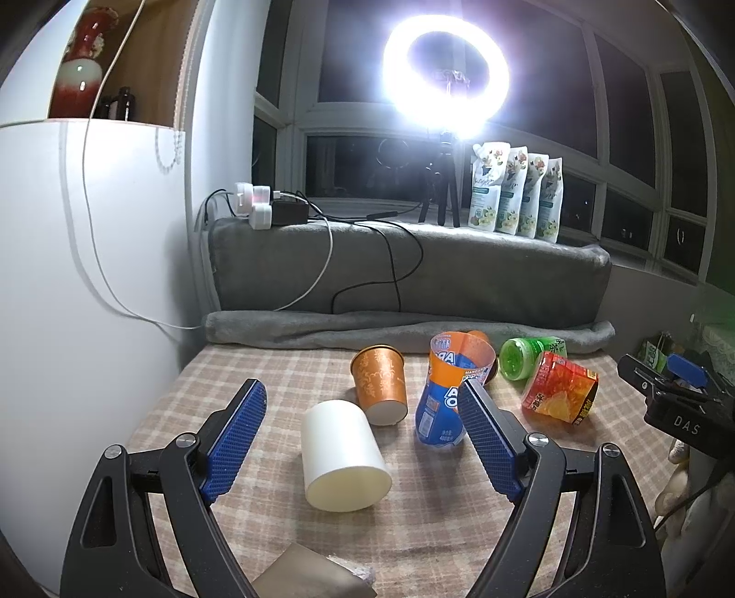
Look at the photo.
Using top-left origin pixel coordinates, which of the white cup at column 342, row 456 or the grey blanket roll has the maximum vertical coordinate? the white cup
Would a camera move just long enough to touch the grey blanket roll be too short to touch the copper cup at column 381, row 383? no
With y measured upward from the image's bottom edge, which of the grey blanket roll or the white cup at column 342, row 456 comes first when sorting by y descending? the grey blanket roll
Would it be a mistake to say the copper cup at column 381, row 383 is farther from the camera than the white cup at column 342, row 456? no
